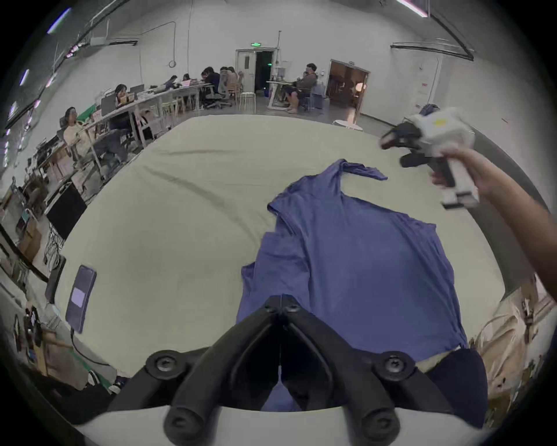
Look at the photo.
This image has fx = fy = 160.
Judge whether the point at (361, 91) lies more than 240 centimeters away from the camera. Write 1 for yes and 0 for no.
1
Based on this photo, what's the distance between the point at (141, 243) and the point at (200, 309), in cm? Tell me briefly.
Roughly 22.1 centimeters in a straight line.
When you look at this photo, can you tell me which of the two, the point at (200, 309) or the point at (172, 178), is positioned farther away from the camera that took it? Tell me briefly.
The point at (172, 178) is further away.
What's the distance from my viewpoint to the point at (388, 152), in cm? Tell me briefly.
Its depth is about 90.6 centimeters.
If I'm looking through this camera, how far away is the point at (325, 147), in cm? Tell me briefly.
I'd say 74.0 centimeters.
